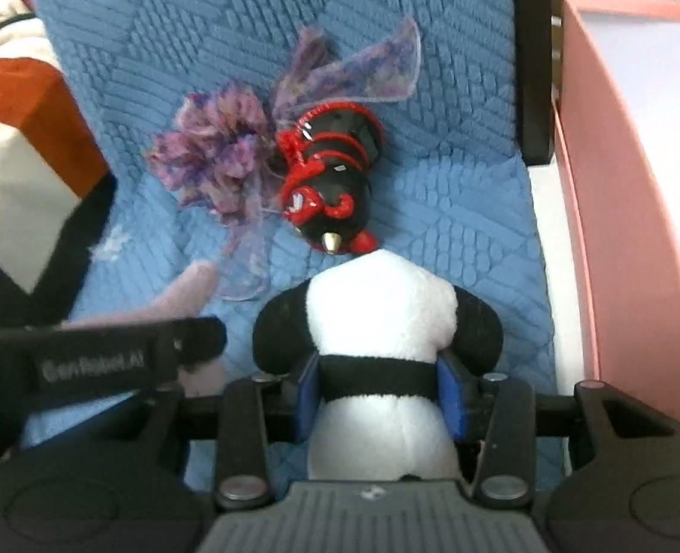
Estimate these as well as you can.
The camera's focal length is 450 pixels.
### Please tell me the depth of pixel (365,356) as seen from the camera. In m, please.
The depth is 0.116 m.

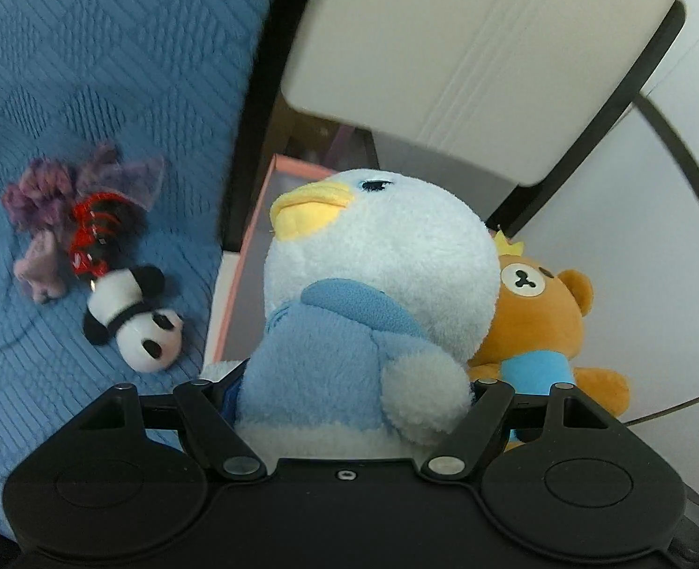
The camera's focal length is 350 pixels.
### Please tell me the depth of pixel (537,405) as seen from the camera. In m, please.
The depth is 0.085 m.

